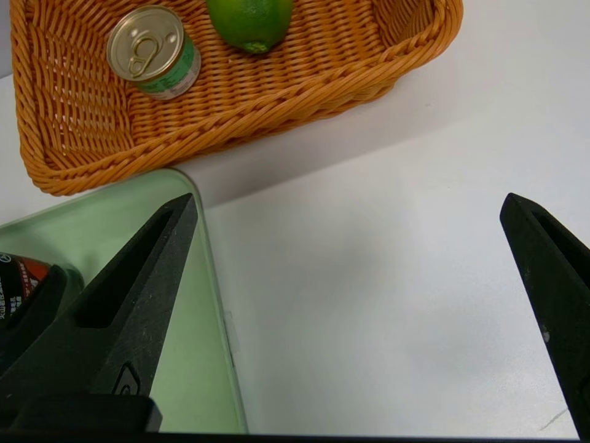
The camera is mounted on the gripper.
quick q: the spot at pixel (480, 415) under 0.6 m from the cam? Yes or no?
yes
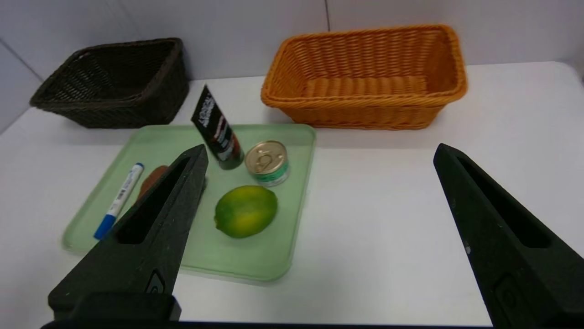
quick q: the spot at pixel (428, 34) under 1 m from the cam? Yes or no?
yes
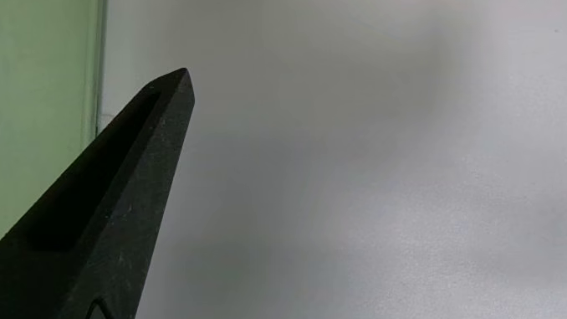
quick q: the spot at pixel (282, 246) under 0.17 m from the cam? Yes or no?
no
